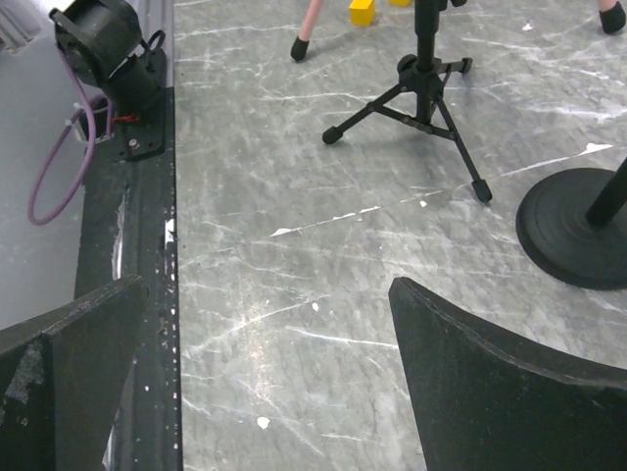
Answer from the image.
(1) In image terms, is the round-base stand at pixel (609,257) left of the end effector?
Solution: no
(2) How far forward, along the gripper's axis, is the round-base stand at pixel (609,257) from the tips of the jaws?
Solution: approximately 11.6 cm
